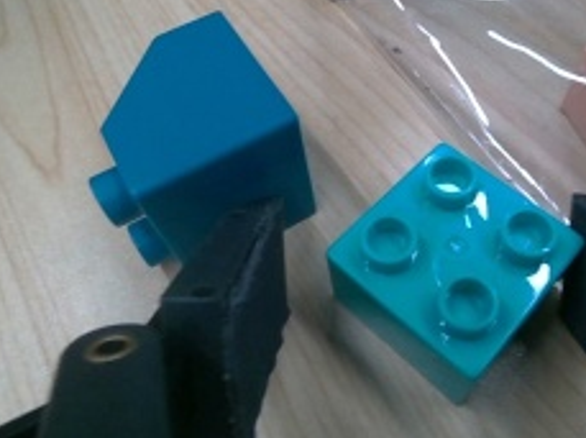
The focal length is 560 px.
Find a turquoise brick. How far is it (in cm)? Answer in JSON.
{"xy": [454, 267], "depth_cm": 9.1}
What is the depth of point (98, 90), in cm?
13.6
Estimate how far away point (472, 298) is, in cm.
8.7
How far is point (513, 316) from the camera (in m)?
0.087
